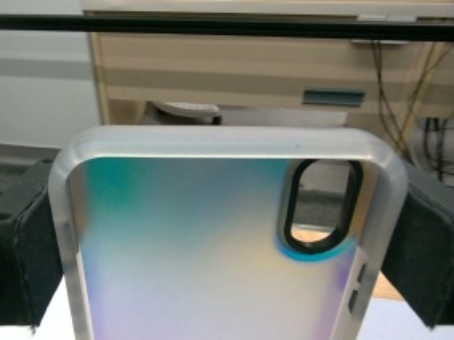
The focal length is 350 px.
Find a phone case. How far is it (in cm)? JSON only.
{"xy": [191, 267], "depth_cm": 7.9}
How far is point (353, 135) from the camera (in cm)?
6.9
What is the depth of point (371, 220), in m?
0.07
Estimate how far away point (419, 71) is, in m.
1.18
